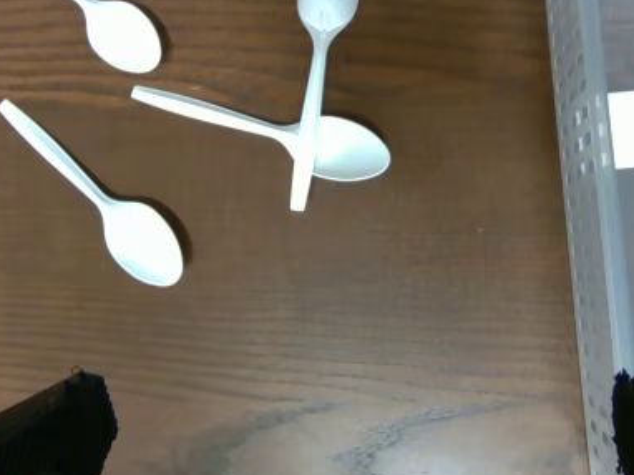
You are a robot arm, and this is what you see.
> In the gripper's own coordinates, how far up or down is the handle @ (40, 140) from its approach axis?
3.5 centimeters down
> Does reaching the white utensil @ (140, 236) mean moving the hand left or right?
Left
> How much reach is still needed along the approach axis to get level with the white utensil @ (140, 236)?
About 21.0 centimeters
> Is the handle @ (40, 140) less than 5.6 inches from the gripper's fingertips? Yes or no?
No
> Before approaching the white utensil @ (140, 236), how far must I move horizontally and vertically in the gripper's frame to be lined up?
12.8 centimeters to the left; 8.1 centimeters down
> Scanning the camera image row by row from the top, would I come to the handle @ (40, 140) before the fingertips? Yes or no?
Yes
